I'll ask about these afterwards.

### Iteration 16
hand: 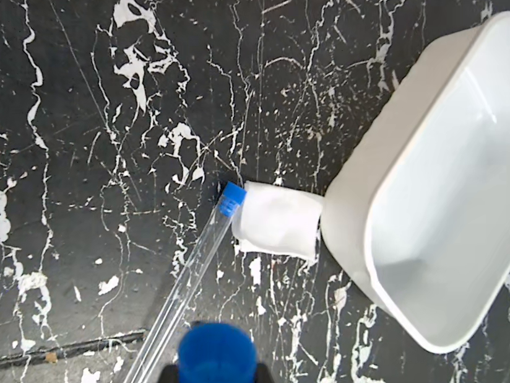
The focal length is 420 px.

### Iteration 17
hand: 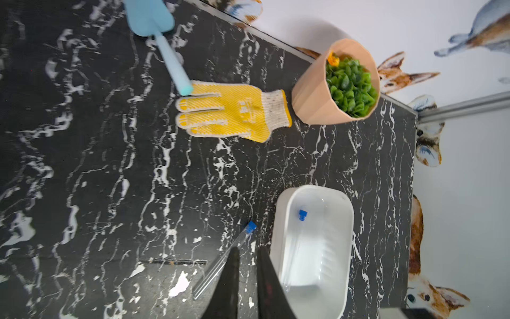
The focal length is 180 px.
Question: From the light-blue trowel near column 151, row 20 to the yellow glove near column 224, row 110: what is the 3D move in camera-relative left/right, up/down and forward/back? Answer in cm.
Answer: right by 11.9 cm, down by 13.5 cm, forward by 3.4 cm

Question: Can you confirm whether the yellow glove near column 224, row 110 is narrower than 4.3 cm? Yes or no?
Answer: no

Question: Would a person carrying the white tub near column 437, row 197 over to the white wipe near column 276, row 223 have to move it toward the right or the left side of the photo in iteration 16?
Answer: left

